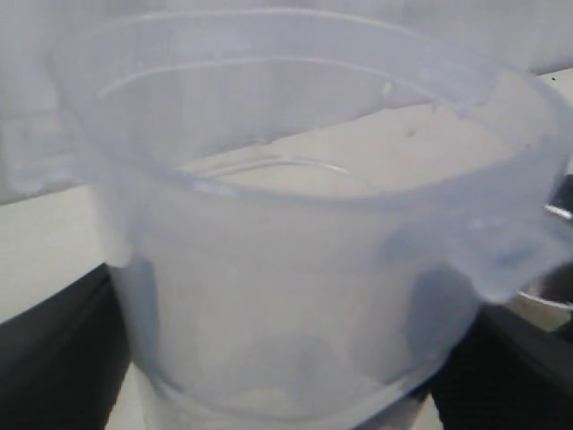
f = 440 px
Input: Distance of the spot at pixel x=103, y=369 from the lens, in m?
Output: approx. 0.09 metres
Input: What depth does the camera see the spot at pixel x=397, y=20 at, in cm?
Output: approx. 49 centimetres
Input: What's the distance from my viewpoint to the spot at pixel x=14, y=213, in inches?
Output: approx. 14 inches
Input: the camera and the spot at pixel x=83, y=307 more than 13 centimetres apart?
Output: no
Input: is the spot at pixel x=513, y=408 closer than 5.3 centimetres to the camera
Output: no
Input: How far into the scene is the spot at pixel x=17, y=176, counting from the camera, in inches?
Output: approx. 15 inches
